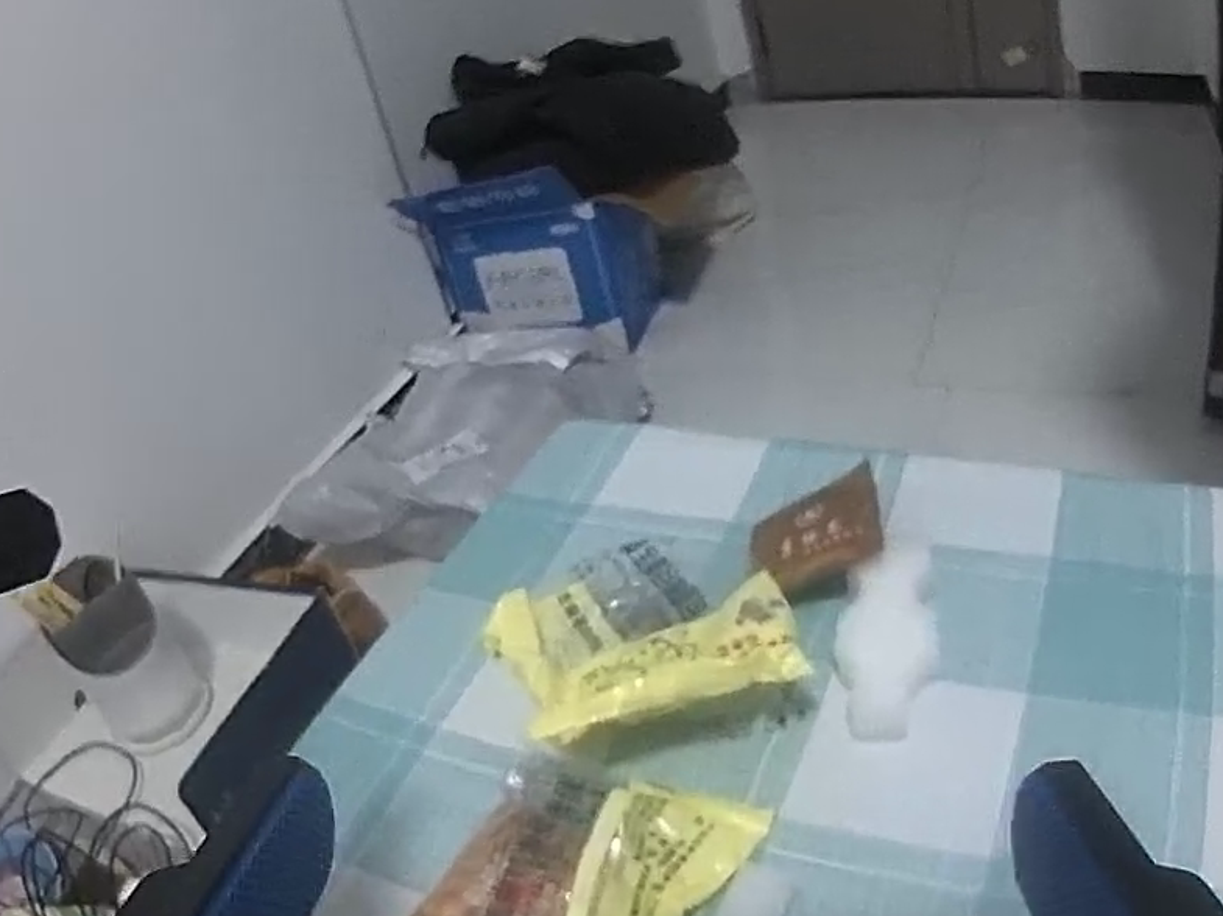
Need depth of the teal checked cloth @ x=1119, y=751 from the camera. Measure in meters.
approx. 0.303 meters
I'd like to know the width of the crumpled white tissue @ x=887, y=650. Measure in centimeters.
approx. 4.0 centimeters
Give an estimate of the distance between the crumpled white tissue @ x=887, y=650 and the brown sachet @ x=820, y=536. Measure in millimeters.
approx. 71 millimeters
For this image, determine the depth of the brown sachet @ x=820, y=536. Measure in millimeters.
approx. 394 millimeters
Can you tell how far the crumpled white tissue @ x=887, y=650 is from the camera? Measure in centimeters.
approx. 33.8 centimeters
